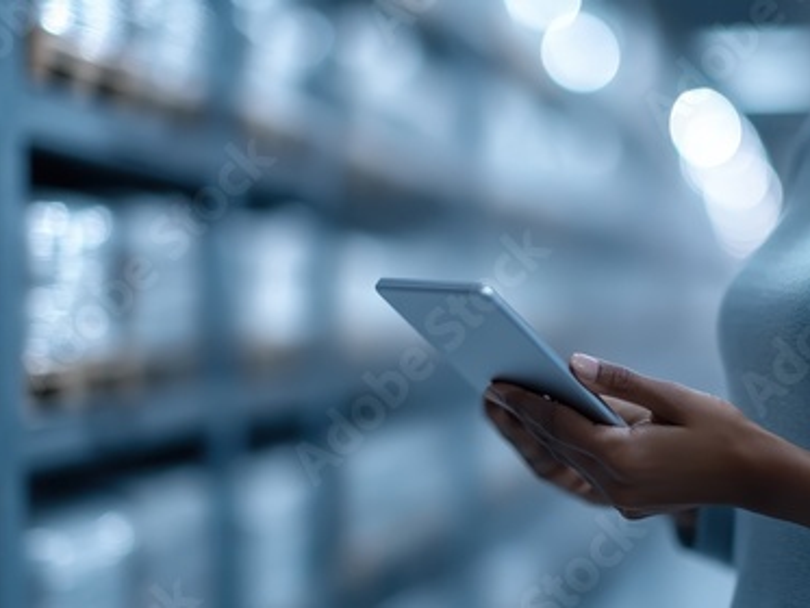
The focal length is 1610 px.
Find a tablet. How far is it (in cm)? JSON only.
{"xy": [489, 342], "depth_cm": 82.9}
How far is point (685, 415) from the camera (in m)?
0.816
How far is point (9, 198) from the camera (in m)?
1.037
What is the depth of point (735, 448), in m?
0.808
